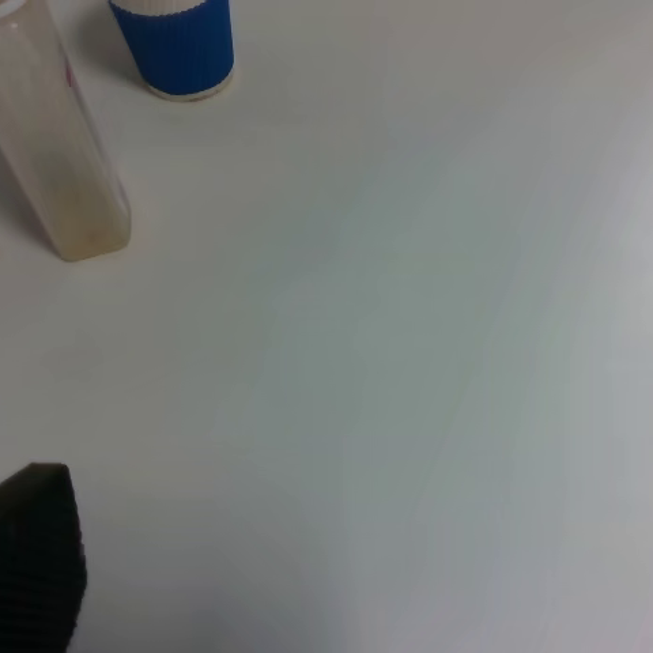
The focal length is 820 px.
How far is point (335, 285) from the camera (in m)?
0.423
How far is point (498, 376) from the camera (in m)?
0.390
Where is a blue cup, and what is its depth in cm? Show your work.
Location: (174, 44)
Endpoints: (129, 49), (233, 49)
Size in the image = 233 - 129 = 104 px
Actual size ≈ 5.9 cm
Distance = focal length * actual size / size in the image = 820 * 5.9 / 104 = 46.5 cm
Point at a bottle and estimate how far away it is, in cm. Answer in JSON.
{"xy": [55, 136], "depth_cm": 35.6}
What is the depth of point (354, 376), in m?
0.390
